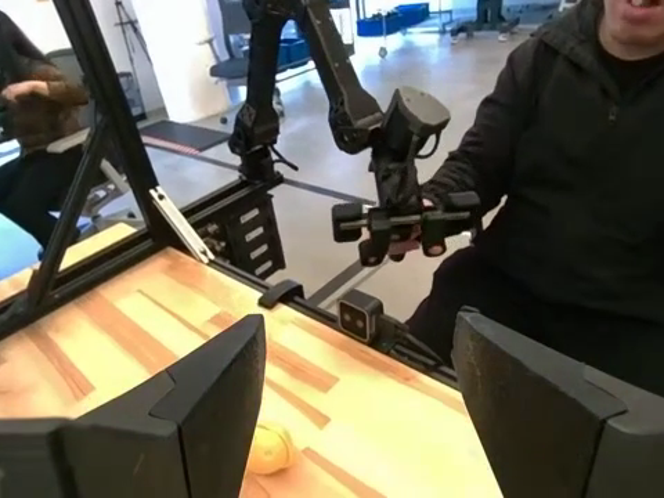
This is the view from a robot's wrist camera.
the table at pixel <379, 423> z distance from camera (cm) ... 43
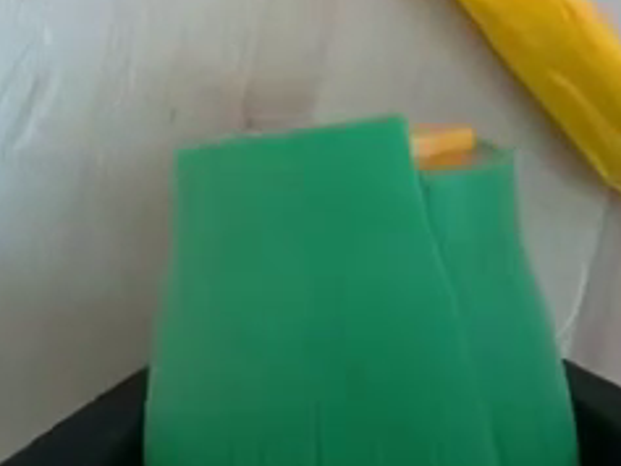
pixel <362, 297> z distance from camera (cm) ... 8
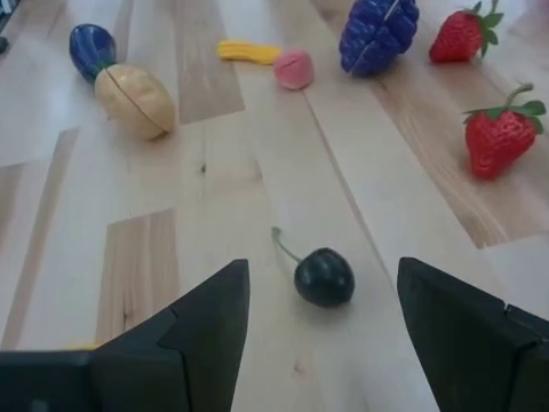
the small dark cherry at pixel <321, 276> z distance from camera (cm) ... 15
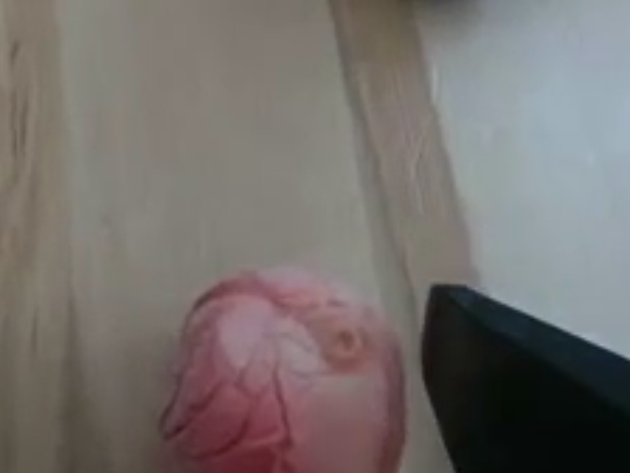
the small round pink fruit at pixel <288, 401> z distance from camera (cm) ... 10
